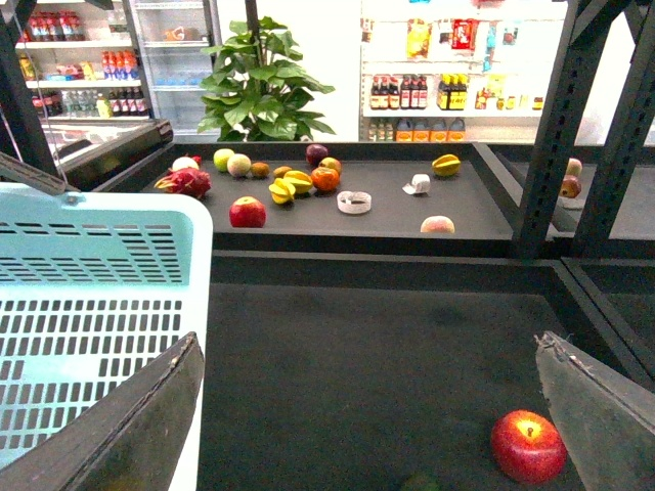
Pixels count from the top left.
Tell me which of the spot at (128, 440) and the dark table near (389, 349) sits nearer to the lens.
Answer: spot at (128, 440)
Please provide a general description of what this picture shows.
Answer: The picture shows a store-like setting with a pale green perforated basket and a round red fruit at a dark counter, further produce on a raised display, and a leafy plant and shelves of bottled goods in the background.
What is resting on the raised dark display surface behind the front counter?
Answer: Several pieces of assorted fruit are on the raised dark display surface.
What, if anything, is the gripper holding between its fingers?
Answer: Nothing.
